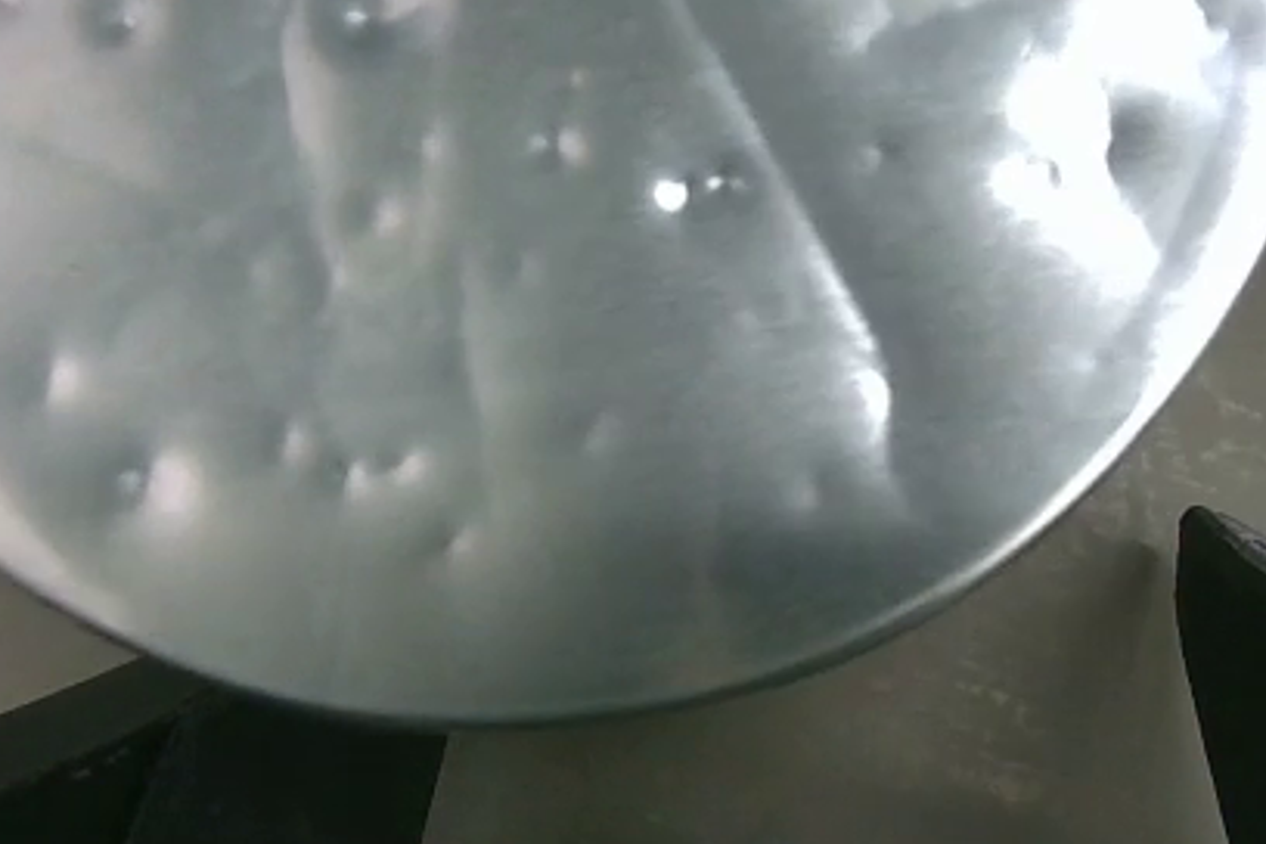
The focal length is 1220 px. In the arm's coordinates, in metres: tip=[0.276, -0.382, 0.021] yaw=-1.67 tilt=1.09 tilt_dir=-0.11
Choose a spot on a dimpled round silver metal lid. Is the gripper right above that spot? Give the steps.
Dimpled round silver metal lid: pixel (516, 178)
Going straight down, the gripper lands at: (818, 545)
Error right in the picture: about -0.014 m
Error up in the picture: about 0.007 m
Picture right, in the arm's axes = (cos(yaw), sin(yaw)) = (cos(-1.67), sin(-1.67)) = (-0.099, -0.995)
Picture up, in the arm's axes = (-sin(yaw), cos(yaw)) = (0.995, -0.099)
Move = error right * picture right + error up * picture up = -0.014 * (-0.099, -0.995) + 0.007 * (0.995, -0.099) = (0.008, 0.013) m
Target = tip + move = (0.276, -0.382) + (0.008, 0.013) = (0.284, -0.369) m
Distance to move = sqrt(0.008^2 + 0.013^2) = 0.015 m
Lined up (within 0.02 m)? 0.015 < 0.02, so yes
